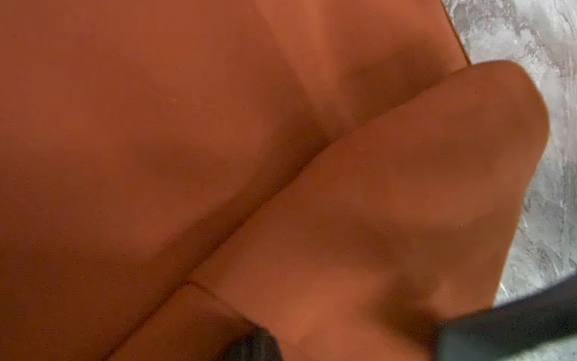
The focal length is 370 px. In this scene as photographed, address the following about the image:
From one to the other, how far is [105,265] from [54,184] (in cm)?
2.1

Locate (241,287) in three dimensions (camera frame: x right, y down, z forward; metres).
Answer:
(-0.012, 0.024, 0.094)

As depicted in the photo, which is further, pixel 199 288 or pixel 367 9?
pixel 367 9

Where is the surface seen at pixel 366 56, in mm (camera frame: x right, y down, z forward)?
(29, -44, 140)

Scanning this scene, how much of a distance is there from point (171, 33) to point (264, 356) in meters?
0.077

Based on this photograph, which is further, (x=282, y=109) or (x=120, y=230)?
(x=282, y=109)

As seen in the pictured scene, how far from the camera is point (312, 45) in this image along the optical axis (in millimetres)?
124

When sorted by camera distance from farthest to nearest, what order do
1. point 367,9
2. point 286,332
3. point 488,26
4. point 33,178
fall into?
point 488,26, point 367,9, point 286,332, point 33,178

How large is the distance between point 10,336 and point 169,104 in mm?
58

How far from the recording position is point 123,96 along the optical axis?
0.281 feet

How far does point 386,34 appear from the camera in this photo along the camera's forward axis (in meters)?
0.147

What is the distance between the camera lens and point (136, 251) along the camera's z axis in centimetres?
9.0

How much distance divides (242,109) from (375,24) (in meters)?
0.071

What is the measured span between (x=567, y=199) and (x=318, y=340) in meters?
0.312

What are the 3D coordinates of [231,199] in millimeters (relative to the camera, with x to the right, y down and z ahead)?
(-17, 5, 106)

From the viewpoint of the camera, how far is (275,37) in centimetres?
11.4

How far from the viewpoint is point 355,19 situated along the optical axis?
0.449ft

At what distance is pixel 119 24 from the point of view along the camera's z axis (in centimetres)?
8.4

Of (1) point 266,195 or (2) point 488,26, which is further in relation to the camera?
(2) point 488,26

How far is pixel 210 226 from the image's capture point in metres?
0.102

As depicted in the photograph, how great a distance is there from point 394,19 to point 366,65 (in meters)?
0.028

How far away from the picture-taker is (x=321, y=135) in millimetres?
126

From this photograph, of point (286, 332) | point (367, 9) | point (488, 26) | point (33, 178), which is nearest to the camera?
point (33, 178)
